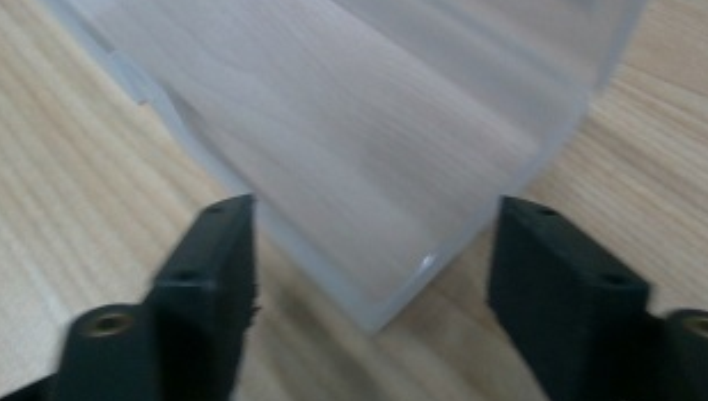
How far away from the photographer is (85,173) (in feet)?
0.429

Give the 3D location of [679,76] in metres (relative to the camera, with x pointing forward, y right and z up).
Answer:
(0.142, 0.089, 0.034)

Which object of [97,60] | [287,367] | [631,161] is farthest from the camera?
[97,60]

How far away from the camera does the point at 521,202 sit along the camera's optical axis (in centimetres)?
9.2

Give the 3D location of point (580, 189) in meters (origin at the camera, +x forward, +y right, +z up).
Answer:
(0.126, 0.056, 0.003)

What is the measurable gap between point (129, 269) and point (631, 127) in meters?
0.133

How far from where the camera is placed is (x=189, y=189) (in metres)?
0.128

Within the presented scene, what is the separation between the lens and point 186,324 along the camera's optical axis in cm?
6.5

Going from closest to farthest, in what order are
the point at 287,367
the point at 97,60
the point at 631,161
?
the point at 287,367, the point at 631,161, the point at 97,60

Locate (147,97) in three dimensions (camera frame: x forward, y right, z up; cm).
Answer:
(14.3, -6.0, 3.0)

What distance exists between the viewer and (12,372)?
0.106 meters

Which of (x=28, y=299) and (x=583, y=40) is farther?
(x=583, y=40)

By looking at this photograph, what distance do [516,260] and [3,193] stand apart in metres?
0.129

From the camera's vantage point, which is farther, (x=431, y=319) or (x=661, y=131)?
(x=661, y=131)

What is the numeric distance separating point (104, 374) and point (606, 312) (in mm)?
63

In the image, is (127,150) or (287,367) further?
(127,150)

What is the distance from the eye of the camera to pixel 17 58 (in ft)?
0.498

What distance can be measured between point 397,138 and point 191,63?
6.7 centimetres

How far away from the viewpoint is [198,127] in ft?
0.449

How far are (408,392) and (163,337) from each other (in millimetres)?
57

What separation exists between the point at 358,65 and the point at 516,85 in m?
0.045

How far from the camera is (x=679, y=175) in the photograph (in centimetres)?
12.7

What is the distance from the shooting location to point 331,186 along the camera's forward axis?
0.127 meters
